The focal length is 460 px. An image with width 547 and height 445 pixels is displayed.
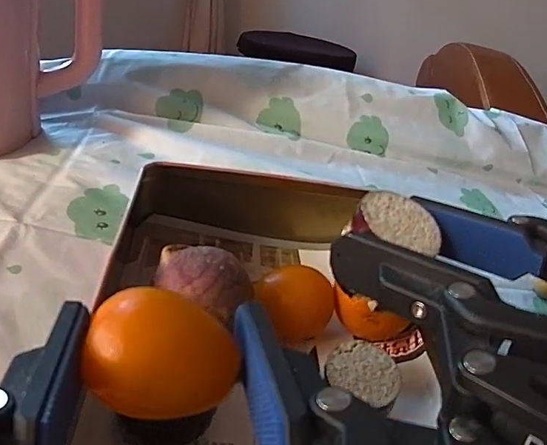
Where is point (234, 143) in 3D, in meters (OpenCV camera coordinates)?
(-0.033, -0.069, 0.389)

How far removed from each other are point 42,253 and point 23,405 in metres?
0.176

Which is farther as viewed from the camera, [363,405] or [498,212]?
[498,212]

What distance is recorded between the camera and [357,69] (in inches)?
97.55

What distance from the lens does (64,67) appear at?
0.340 meters

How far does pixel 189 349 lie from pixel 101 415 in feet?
0.277

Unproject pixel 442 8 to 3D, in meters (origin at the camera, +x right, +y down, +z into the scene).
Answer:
(1.005, -1.141, 2.211)

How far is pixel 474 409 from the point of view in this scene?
78 mm

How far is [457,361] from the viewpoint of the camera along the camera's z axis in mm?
84

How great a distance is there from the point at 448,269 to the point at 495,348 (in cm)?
2.8

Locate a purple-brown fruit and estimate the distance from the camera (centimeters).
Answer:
[200,282], 16.9 centimeters

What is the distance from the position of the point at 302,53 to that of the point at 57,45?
1099 millimetres

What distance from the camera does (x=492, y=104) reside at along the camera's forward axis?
4.225 feet

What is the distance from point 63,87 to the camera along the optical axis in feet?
1.134

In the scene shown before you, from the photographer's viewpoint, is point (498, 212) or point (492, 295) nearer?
point (492, 295)

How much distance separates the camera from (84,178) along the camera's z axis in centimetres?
30.0

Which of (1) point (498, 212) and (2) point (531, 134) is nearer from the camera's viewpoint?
(1) point (498, 212)

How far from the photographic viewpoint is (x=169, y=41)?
6.951 ft

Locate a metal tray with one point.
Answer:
[134, 204]
